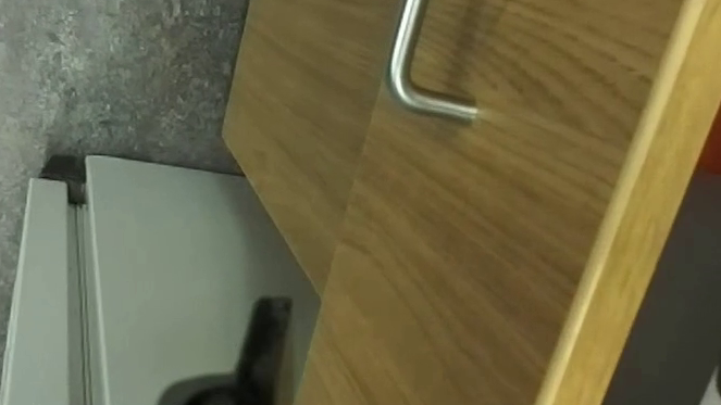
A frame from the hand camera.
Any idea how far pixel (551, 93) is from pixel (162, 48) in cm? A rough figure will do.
80 cm.
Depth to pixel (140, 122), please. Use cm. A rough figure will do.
97 cm.
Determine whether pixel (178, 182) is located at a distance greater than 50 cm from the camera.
Yes.
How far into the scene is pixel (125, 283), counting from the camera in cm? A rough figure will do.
65 cm.
